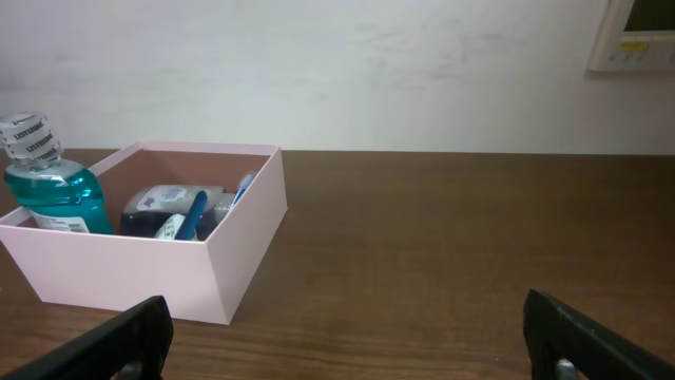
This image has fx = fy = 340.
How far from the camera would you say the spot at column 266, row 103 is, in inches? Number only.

23.6

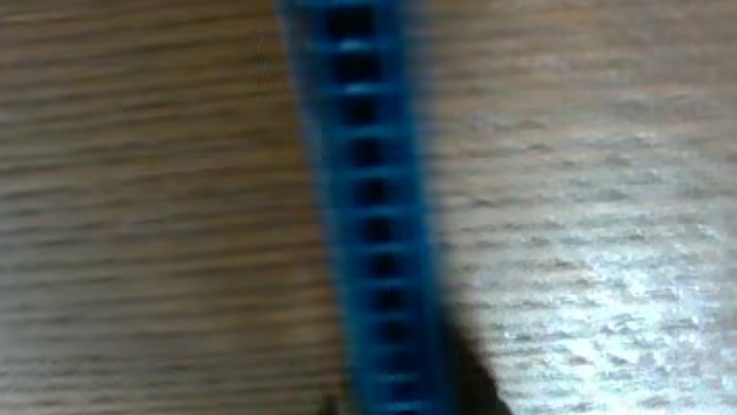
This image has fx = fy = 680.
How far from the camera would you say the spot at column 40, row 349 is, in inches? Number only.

3.5

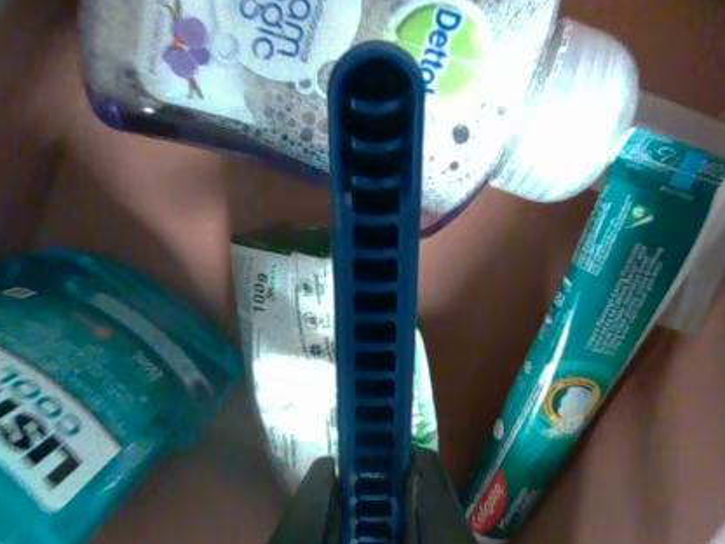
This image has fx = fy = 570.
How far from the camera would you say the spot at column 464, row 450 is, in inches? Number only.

7.4

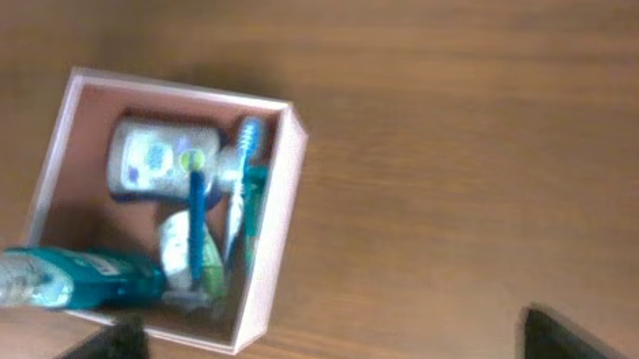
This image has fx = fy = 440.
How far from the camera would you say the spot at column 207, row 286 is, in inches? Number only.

14.8

